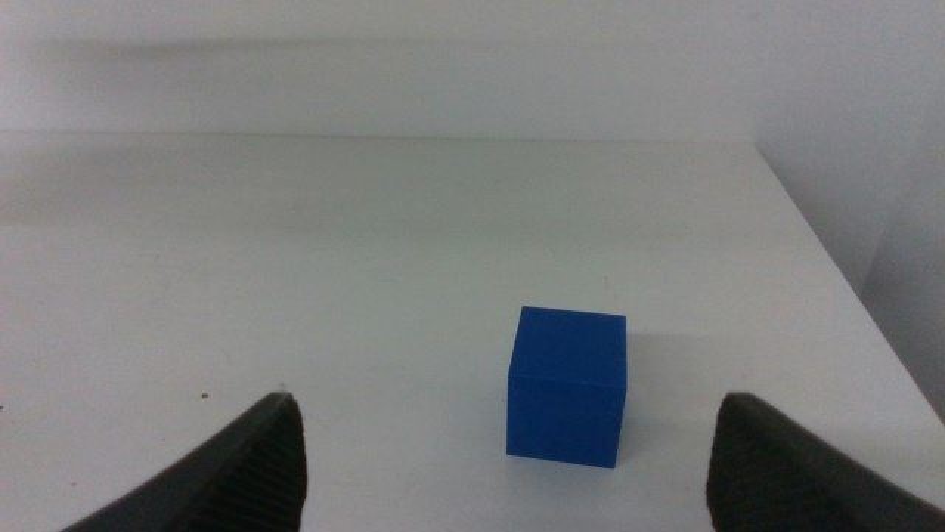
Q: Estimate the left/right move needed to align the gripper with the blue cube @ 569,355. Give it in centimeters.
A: 3.4 cm right
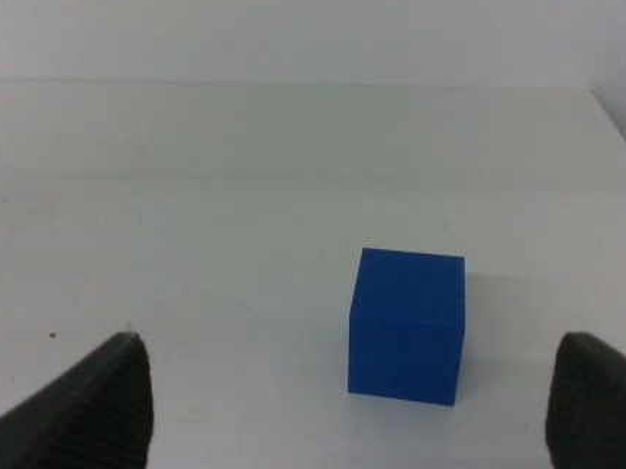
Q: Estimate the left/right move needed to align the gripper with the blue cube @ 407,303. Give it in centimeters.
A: 3.3 cm right
